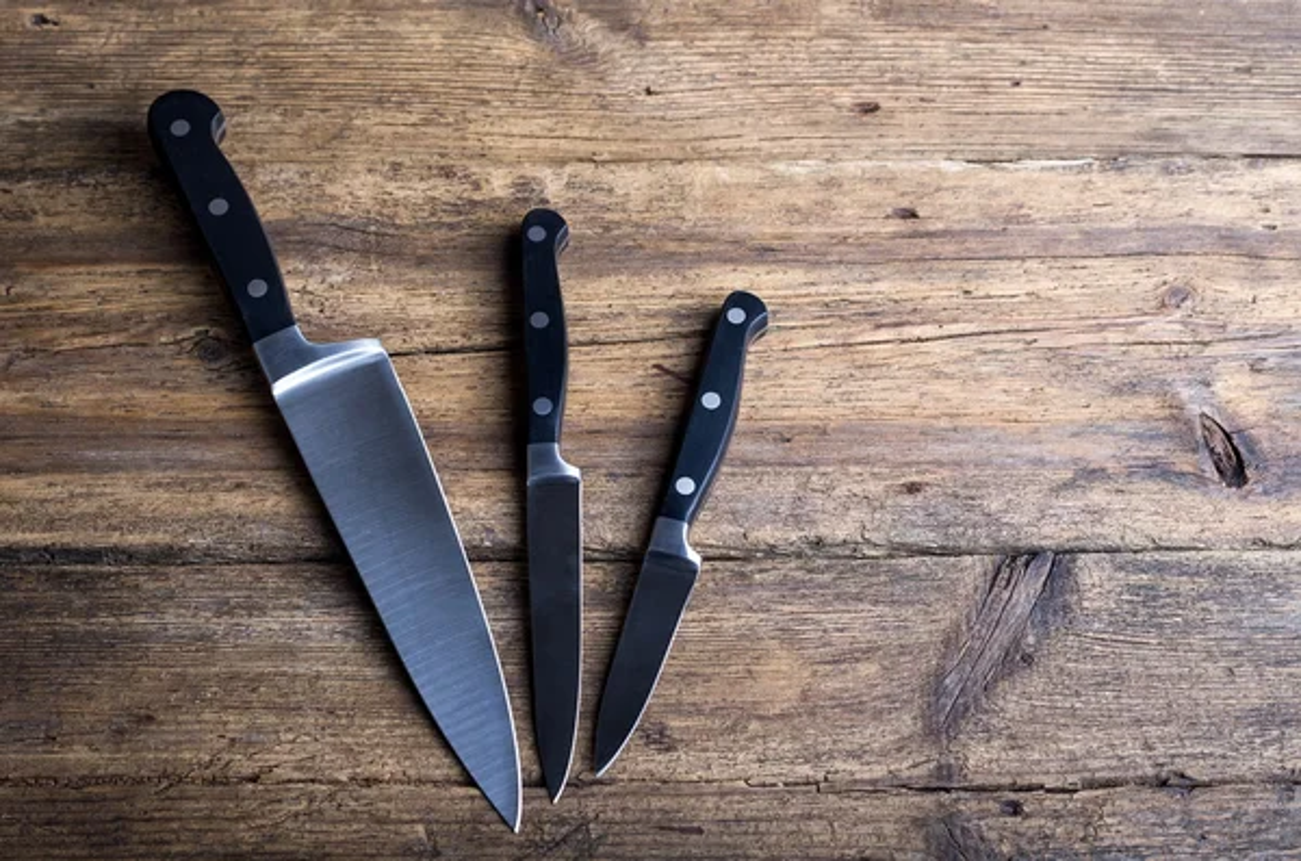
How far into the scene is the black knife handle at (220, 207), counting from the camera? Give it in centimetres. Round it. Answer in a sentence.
From where the picture was taken, the black knife handle at (220, 207) is about 92 centimetres away.

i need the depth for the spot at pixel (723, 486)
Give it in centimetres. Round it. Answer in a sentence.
The depth of the spot at pixel (723, 486) is 92 centimetres.

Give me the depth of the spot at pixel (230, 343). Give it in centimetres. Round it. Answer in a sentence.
From the lens, the spot at pixel (230, 343) is about 94 centimetres away.

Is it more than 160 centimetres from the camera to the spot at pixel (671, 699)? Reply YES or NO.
NO

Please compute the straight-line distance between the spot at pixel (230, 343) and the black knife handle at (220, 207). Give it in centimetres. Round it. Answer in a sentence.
Measured point to point, the spot at pixel (230, 343) and the black knife handle at (220, 207) are 6 centimetres apart.

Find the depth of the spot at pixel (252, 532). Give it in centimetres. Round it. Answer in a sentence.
The distance between the lens and the spot at pixel (252, 532) is 90 centimetres.

